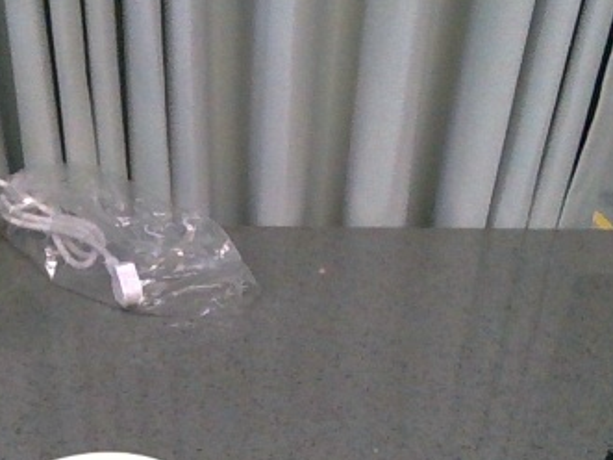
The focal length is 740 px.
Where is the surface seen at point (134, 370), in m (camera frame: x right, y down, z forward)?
(-0.114, 0.092, 0.473)

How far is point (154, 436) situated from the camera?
0.415 metres

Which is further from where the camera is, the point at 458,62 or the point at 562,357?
the point at 458,62

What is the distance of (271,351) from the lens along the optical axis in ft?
1.654

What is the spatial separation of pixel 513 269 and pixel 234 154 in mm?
265

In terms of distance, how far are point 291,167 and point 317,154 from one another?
0.031 meters

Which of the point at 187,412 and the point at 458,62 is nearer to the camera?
the point at 187,412

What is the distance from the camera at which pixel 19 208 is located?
614 millimetres

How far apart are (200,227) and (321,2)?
211 millimetres

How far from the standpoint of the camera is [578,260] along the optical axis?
2.145ft

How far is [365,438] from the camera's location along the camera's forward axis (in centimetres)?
42.7

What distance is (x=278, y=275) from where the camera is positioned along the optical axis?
23.82 inches

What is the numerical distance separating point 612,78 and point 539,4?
0.097 m

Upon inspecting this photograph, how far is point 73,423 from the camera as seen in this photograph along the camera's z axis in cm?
42.0

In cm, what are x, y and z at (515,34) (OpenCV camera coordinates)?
(16.5, -15.5, 62.9)

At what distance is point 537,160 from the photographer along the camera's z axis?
693 millimetres

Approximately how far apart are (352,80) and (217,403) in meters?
0.338

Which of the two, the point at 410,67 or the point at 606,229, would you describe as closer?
the point at 410,67

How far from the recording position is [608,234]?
2.299ft

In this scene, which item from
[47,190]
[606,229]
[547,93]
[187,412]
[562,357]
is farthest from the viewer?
[606,229]

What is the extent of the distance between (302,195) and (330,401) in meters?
0.284

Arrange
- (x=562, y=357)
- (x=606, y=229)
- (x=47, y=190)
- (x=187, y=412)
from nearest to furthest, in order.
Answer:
(x=187, y=412) → (x=562, y=357) → (x=47, y=190) → (x=606, y=229)

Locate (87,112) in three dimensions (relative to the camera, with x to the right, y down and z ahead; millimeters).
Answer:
(-186, -100, 623)
